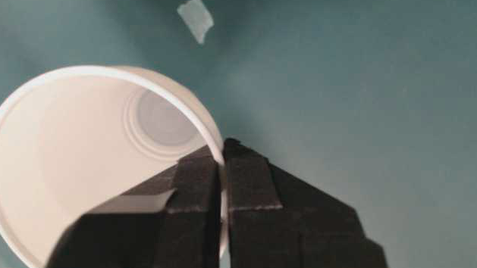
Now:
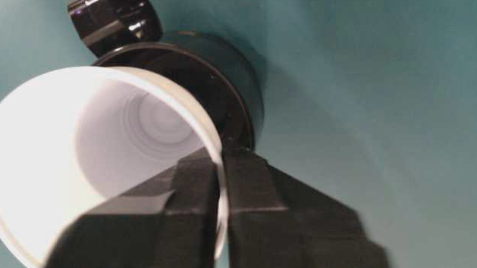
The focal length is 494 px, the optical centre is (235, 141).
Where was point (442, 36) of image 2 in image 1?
out of view
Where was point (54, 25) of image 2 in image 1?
out of view
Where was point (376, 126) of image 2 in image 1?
out of view
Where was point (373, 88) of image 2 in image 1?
out of view
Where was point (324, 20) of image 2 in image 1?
out of view
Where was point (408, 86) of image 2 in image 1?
out of view
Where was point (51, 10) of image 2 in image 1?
out of view
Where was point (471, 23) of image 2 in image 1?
out of view
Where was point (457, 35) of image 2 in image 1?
out of view
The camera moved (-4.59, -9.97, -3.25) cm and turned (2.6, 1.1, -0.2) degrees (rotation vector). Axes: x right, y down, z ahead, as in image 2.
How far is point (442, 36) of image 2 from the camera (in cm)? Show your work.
In image 1: out of view, so can't triangulate
Depth by eye: about 22.7 cm
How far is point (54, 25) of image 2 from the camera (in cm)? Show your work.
In image 1: out of view, so can't triangulate
Depth by eye: about 25.4 cm
